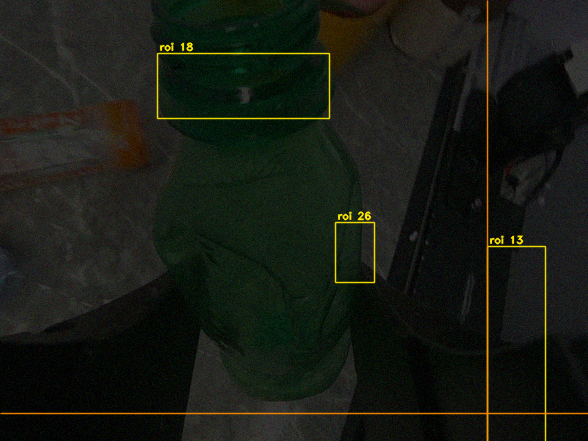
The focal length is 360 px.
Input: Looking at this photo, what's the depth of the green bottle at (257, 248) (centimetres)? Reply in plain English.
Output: Estimated at 8.4 centimetres.
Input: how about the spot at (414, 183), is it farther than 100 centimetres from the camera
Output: no
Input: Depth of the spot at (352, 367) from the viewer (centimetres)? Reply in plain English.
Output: 7.0 centimetres.
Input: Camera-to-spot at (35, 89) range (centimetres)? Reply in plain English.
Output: Depth: 37.8 centimetres.
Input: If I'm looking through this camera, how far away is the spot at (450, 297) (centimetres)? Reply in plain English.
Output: Somewhere near 41.0 centimetres.
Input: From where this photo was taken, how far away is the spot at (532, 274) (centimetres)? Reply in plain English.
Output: The depth is 44.5 centimetres.
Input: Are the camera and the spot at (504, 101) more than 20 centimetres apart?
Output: yes
